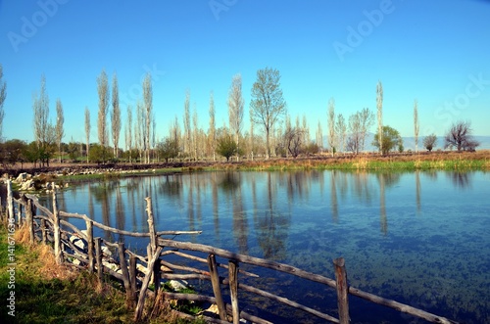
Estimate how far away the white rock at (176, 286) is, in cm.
590.6
